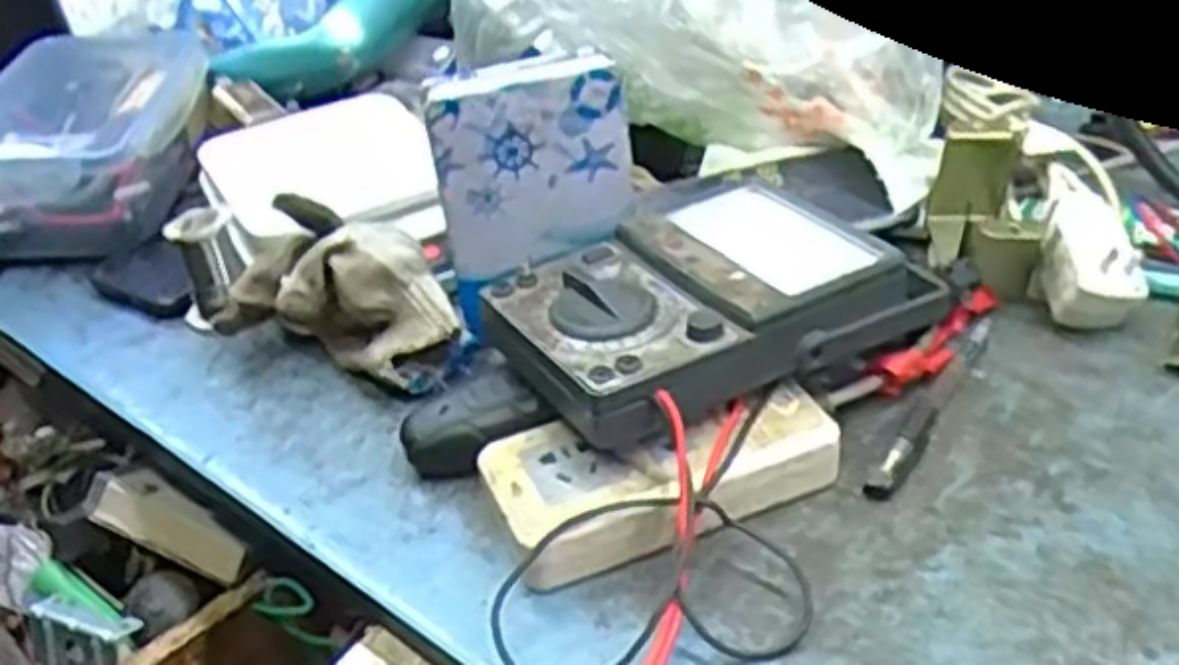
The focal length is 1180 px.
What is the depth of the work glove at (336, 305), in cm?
61.9
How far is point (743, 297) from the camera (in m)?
0.53
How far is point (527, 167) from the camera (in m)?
0.57
